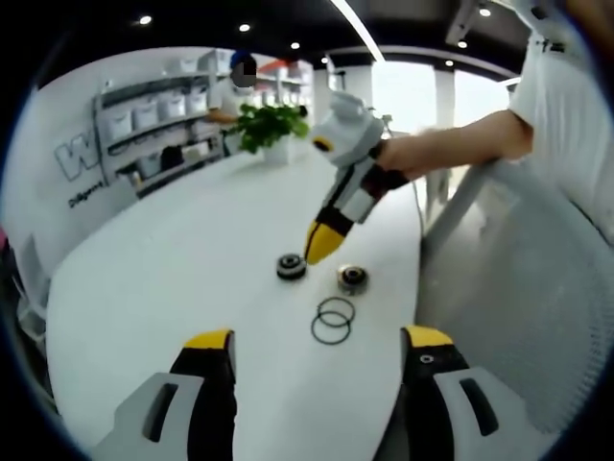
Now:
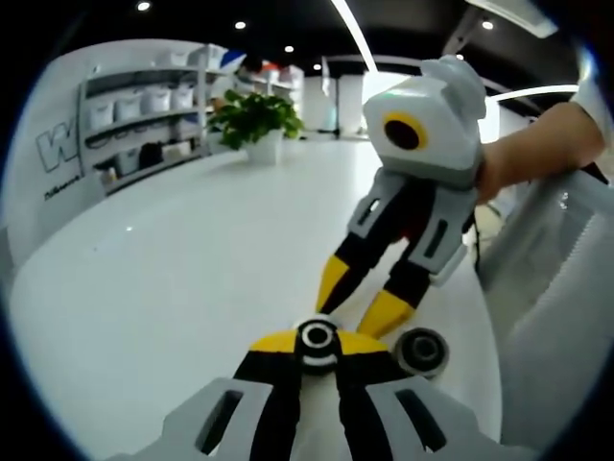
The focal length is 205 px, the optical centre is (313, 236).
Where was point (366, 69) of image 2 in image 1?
[374, 59]
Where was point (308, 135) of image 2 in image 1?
hidden
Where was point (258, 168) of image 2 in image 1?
[273, 169]
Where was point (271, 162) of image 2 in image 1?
[284, 162]
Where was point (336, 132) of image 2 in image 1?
hidden
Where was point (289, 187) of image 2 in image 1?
[296, 185]
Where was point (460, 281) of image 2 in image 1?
[403, 246]
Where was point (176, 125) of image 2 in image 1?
[192, 127]
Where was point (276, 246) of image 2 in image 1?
[285, 226]
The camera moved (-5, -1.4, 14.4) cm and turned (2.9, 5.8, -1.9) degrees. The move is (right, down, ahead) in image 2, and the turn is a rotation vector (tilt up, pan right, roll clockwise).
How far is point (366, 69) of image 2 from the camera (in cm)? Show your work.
Match in image 1: (374, 59)
Lens distortion: too large to triangulate
Estimated depth ≈ 364.6 cm
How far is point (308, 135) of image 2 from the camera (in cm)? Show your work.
Match in image 1: hidden, so can't triangulate
Estimated depth ≈ 190.9 cm
